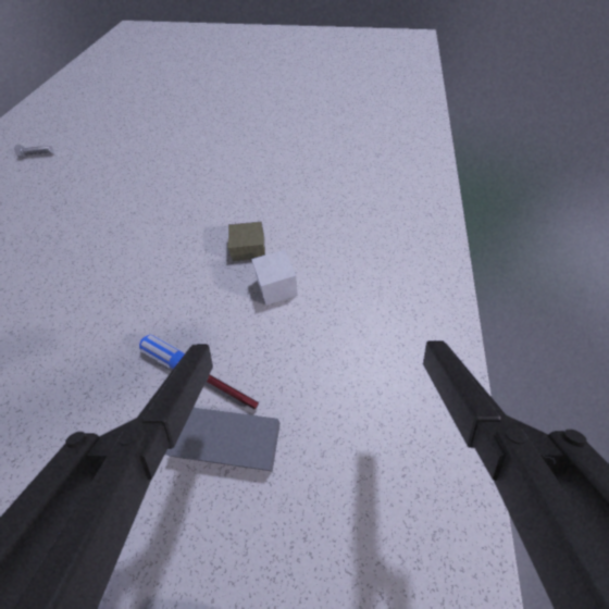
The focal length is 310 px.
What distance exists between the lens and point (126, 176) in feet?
1.092

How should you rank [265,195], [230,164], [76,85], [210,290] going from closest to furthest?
[210,290], [265,195], [230,164], [76,85]

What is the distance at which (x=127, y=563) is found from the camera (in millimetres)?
161

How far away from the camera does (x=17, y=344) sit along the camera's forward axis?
0.230 meters

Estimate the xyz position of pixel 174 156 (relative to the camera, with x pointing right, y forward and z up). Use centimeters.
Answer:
(-14.8, 35.0, 16.9)

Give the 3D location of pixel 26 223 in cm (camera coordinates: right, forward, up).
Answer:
(-27.0, 29.8, 7.9)

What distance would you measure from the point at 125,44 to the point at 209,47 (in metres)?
0.150

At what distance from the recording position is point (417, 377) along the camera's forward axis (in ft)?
0.687

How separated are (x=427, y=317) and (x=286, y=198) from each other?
17.7 cm

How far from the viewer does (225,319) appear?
0.237 metres

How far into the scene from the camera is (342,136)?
1.190 ft

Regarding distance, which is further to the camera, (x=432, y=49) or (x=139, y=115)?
(x=432, y=49)

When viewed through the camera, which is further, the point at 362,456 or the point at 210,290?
the point at 210,290

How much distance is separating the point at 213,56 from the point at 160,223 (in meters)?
0.374

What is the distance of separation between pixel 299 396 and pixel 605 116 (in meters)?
2.671

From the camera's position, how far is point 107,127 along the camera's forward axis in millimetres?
386

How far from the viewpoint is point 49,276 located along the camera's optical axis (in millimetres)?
263
